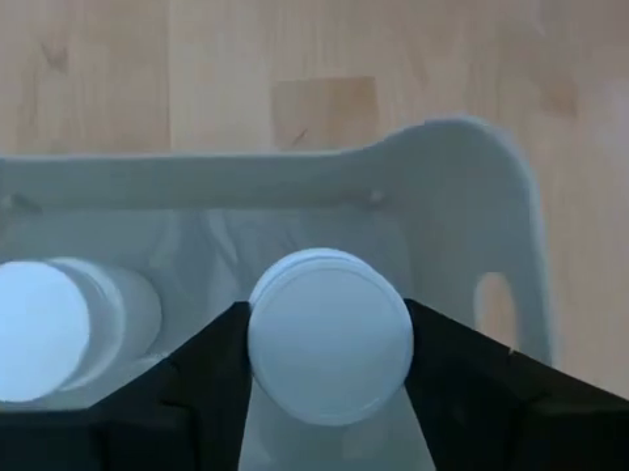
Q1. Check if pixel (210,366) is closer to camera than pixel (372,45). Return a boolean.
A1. True

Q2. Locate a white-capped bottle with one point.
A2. (329,335)

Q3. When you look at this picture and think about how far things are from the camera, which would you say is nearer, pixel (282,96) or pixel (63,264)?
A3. pixel (63,264)

